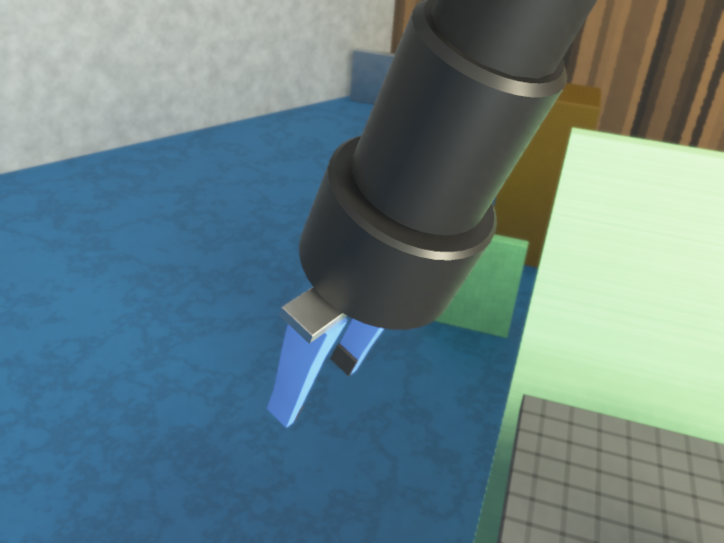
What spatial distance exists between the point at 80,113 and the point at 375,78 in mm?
1473

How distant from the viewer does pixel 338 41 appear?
351.6 cm

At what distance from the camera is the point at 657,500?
0.644 metres

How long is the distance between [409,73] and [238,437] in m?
1.439

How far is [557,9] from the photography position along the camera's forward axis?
7.98 inches

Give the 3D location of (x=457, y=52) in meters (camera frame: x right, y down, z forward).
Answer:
(0.030, -0.068, 0.216)

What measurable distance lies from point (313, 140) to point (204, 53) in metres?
0.595

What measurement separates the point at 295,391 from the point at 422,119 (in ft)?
0.519

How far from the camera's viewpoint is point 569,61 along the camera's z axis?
10.080 ft

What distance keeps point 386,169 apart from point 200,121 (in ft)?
10.030

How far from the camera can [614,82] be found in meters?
2.955

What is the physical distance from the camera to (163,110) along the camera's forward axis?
2992mm

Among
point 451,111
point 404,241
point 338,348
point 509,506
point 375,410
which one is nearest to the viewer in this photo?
point 451,111

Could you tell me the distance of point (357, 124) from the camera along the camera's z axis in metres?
3.361

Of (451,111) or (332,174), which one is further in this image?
(332,174)

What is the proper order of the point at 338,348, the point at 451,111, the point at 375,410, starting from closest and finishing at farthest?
the point at 451,111 < the point at 338,348 < the point at 375,410

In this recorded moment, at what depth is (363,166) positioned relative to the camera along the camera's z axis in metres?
0.259

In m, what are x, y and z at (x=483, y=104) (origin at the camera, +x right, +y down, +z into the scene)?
(0.038, -0.052, 0.219)

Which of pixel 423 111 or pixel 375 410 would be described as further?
pixel 375 410

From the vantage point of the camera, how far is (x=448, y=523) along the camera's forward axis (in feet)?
4.621

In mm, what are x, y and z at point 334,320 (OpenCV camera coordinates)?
(-11, 20, 286)

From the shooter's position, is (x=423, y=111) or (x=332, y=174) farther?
(x=332, y=174)

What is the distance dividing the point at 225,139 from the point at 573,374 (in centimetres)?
243.0
